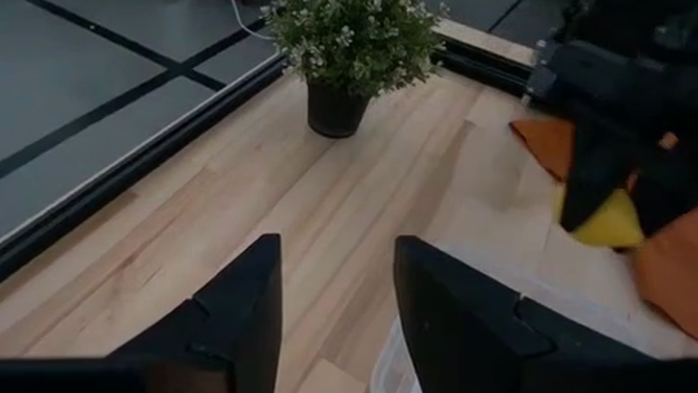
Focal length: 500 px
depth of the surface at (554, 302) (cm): 41.7
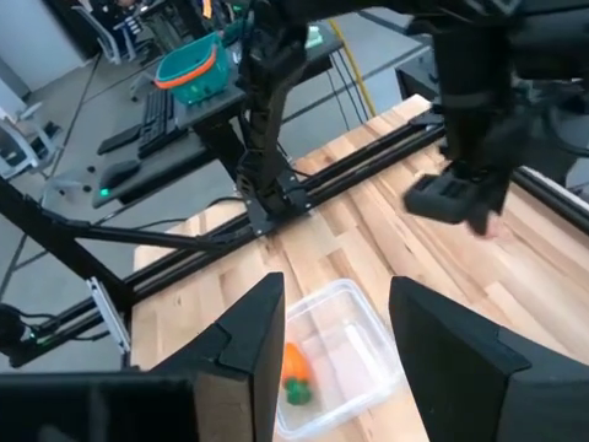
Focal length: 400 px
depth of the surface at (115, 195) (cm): 106.5
